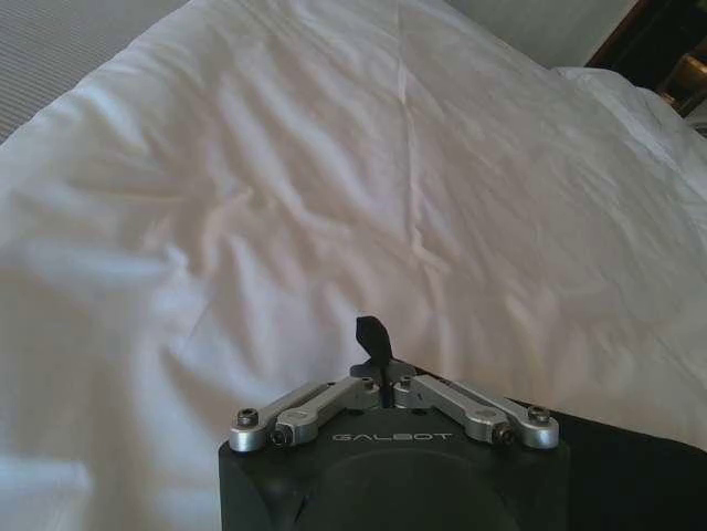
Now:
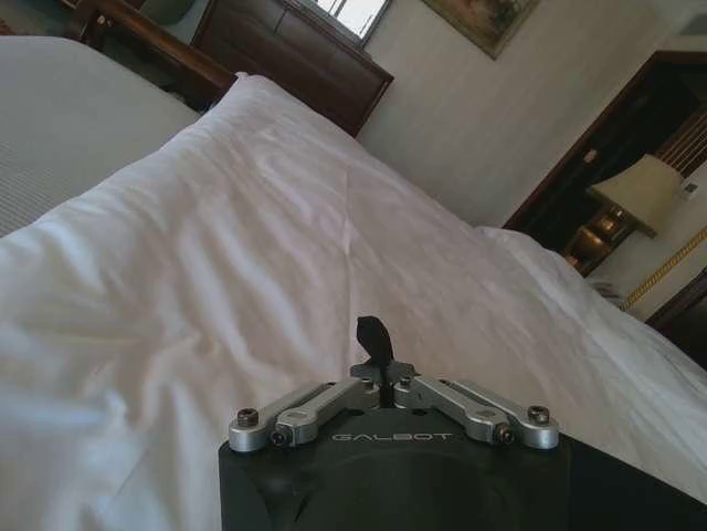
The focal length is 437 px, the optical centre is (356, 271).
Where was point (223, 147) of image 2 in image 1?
out of view
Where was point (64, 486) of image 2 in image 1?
[142, 329]
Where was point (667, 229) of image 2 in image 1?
out of view
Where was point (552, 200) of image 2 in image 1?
[649, 26]
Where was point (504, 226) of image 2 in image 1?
[584, 67]
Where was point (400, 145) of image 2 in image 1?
out of view
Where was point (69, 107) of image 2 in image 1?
out of view
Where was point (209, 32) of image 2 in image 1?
out of view
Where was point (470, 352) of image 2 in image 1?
[544, 200]
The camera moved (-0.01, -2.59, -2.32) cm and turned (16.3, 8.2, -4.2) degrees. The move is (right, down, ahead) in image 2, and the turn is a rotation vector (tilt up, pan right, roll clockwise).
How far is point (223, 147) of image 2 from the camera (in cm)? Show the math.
In image 1: out of view, so can't triangulate
Depth ≈ 73.0 cm
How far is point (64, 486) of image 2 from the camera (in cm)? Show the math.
In image 1: (142, 329)
Lens distortion: small
With the camera's turn undone = (142, 329) rotated by (-16.3, -8.2, 4.2) degrees = (26, 454)
Shift in x = 26 - 64 = -38 px
Pixels from centre = 26 - 356 = -330 px
Depth = (focal length · move right - pixels from centre · move ahead) / shift = (437 · (-0.01) - (-330) · (-2.32)) / (-38) = (-4.37 - 765.6) / (-38) = -769.97 / (-38) = 20.3 cm
